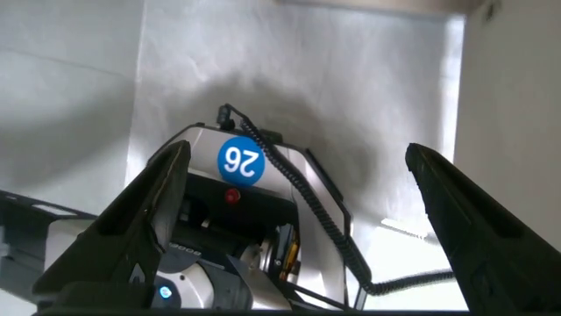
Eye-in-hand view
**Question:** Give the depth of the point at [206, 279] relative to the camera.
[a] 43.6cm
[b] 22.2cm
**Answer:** a

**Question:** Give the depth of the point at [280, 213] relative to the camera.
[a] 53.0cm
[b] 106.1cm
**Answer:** a

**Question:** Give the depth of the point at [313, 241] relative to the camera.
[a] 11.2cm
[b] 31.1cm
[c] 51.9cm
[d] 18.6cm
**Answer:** c

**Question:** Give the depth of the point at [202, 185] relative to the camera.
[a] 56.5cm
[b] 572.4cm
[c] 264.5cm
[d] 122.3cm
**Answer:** a

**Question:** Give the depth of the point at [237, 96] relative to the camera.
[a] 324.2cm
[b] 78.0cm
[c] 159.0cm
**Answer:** b

